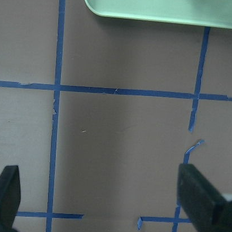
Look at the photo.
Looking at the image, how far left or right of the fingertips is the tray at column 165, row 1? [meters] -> Right: 0.117 meters
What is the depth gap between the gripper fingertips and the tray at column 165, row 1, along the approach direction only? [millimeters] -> 297 millimeters
